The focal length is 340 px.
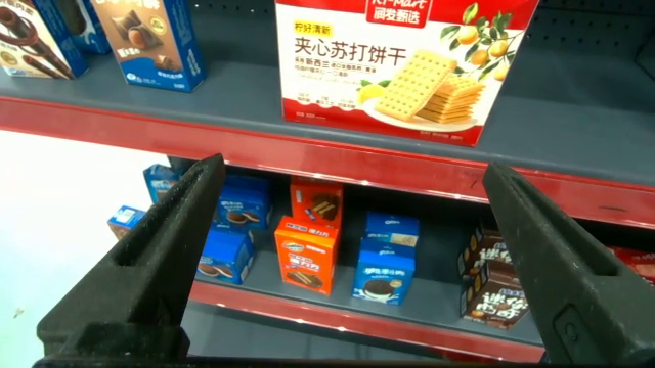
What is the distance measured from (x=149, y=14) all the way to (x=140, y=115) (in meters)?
0.101

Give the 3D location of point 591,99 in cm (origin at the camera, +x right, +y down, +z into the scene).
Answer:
(32.2, -10.9, 40.4)

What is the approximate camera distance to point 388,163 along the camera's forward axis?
13.12 inches

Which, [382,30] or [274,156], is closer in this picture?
[382,30]

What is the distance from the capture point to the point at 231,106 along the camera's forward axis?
0.367m

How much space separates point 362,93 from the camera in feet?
1.025

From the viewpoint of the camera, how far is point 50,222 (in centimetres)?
103.1

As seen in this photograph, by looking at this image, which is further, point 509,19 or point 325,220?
point 325,220

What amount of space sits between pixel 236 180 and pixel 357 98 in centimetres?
44.1

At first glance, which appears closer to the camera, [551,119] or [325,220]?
[551,119]

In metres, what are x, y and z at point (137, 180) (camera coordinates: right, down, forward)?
(-0.420, -0.019, 0.739)

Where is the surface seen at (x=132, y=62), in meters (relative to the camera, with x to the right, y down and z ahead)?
(-0.218, -0.141, 0.372)

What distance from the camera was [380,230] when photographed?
59.8cm

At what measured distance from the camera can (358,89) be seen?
1.017 ft

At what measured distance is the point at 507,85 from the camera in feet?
1.371

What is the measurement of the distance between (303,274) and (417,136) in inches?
14.48

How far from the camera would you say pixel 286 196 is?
776 mm

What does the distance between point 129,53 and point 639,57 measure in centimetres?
67.8

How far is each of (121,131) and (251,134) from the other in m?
0.153

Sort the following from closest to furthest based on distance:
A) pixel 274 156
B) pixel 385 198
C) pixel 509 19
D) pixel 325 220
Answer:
pixel 509 19
pixel 274 156
pixel 325 220
pixel 385 198

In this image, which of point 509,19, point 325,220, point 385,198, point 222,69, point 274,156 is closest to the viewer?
point 509,19

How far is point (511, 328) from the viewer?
60.8 cm

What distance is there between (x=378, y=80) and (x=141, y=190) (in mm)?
656
